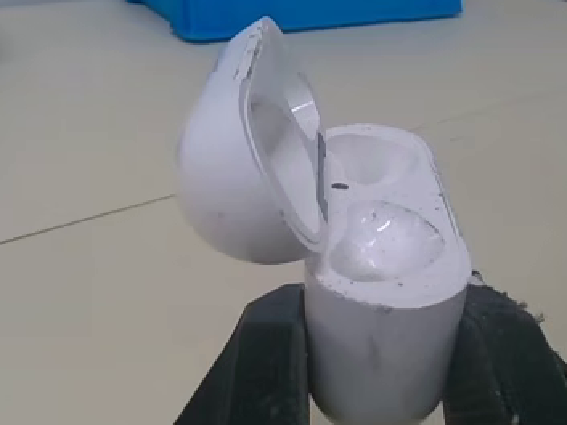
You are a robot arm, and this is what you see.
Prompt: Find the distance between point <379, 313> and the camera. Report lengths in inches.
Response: 2.8 inches

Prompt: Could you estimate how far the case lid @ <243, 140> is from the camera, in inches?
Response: 2.8 inches

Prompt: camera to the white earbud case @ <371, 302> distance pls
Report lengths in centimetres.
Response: 7.1 centimetres

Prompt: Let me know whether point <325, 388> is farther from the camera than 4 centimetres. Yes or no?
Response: yes

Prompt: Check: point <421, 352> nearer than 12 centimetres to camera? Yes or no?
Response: yes

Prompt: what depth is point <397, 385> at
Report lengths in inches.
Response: 3.0 inches

